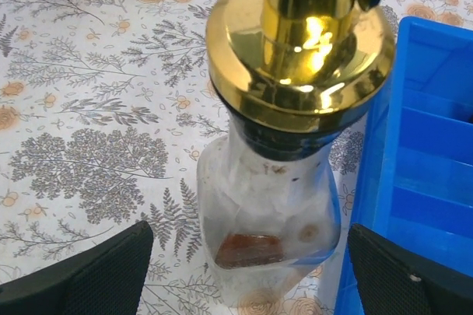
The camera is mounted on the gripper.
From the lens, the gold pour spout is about 5 cm away.
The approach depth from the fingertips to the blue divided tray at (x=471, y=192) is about 13 cm.
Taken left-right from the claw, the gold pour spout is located 1 cm to the right.
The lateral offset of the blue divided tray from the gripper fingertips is 22 cm to the right.
